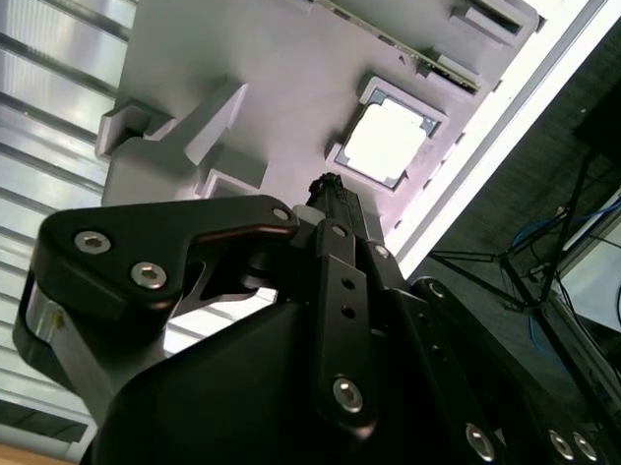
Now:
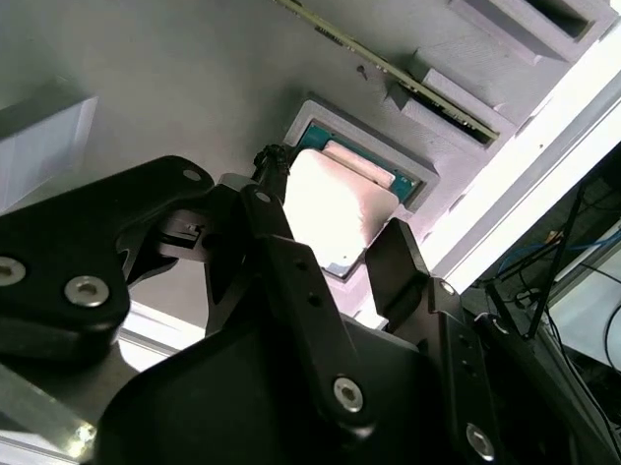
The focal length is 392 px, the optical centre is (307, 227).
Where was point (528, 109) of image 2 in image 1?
[498, 75]
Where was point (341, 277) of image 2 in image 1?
[391, 188]
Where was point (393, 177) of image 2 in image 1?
[422, 119]
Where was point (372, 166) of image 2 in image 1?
[410, 113]
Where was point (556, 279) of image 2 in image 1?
[564, 249]
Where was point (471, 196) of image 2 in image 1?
[470, 133]
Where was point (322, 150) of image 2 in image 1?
[381, 105]
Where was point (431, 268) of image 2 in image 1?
[447, 185]
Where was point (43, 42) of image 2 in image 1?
[223, 53]
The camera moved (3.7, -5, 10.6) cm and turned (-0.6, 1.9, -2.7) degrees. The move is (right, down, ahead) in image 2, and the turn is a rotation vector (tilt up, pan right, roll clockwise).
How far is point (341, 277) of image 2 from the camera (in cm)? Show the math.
Same point in image 1: (391, 188)
Lens distortion: small
Corrected for the turn = (391, 188) rotated by (0.6, -1.9, 2.7) degrees = (379, 188)
Shift in y = 188 - 277 = -89 px
Pixels from centre = 188 - 227 = -39 px
Depth = (focal length * move down - pixels from centre * move ahead) / shift = (392 * (-5) - (-39) * 10.6) / (-89) = (-1960 - (-413.4)) / (-89) = -1546.6 / (-89) = 17.4 cm
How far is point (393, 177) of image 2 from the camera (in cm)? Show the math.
Same point in image 1: (422, 119)
Lens distortion: small
Corrected for the turn = (422, 119) rotated by (0.6, -1.9, 2.7) degrees = (413, 121)
Shift in y = 121 - 177 = -56 px
Pixels from centre = 121 - 227 = -106 px
Depth = (focal length * move down - pixels from centre * move ahead) / shift = (392 * (-5) - (-106) * 10.6) / (-56) = (-1960 - (-1123.6)) / (-56) = -836.4 / (-56) = 14.9 cm
